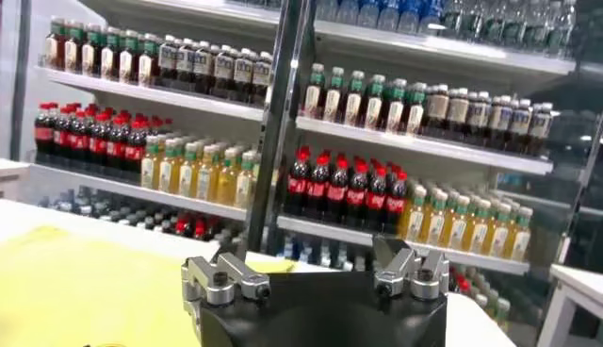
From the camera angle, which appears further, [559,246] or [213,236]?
[213,236]

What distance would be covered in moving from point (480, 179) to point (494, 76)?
448 mm

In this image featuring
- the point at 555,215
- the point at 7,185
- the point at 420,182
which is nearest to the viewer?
the point at 7,185

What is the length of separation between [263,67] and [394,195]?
0.642m

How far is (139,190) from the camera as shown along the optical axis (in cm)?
112.6

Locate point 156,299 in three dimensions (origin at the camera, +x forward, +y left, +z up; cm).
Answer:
(41.2, 19.7, -16.2)

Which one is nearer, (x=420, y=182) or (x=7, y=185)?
(x=7, y=185)

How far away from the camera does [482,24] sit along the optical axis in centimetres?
107.3

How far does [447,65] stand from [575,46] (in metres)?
0.401

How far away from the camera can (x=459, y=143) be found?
1.074 m

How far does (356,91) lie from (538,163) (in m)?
0.656

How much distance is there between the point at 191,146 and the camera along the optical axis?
113.6cm

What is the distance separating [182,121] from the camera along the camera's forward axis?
4.683 feet

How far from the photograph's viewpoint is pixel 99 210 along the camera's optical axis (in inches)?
48.30

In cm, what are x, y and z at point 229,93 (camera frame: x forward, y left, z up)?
(113.2, 27.4, 30.1)

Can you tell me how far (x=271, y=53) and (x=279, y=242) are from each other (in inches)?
30.90

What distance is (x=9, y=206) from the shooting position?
602mm

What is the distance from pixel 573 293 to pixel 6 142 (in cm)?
268.8

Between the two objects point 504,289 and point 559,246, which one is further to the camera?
point 504,289

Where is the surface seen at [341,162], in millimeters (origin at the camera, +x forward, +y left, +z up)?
(1106, -129, 51)

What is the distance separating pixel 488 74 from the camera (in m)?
1.170

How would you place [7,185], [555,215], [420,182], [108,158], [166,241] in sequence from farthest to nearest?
[420,182] > [108,158] > [555,215] > [7,185] > [166,241]

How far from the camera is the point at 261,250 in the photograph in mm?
1048
